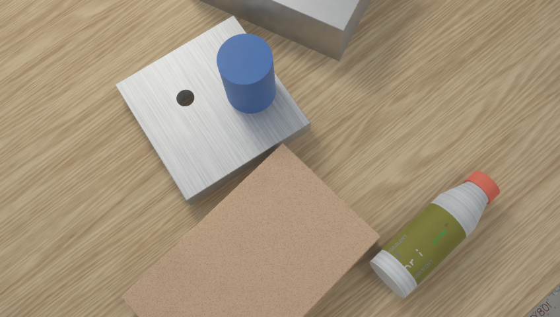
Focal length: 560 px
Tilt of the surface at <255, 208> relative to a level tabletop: 0°
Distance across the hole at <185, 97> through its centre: 1.8 centimetres
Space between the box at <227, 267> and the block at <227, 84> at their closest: 0.5 centimetres
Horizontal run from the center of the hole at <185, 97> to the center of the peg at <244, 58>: 6.5 centimetres
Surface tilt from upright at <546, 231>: 90°
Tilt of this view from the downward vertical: 17°
